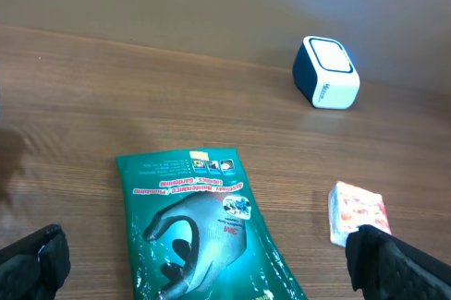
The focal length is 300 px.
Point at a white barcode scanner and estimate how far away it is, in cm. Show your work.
Pixel: (325, 74)
Edge pixels: (293, 72), (356, 72)
Size in the image = 356 - 293 = 63 px
True size ≈ 11.1 cm
Distance = focal length · true size / size in the image = 300 · 11.1 / 63 = 52.9 cm
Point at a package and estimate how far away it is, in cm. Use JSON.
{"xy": [204, 254], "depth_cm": 24.7}
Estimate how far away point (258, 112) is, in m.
0.481
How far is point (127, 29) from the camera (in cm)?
56.9
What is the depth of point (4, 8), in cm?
52.6
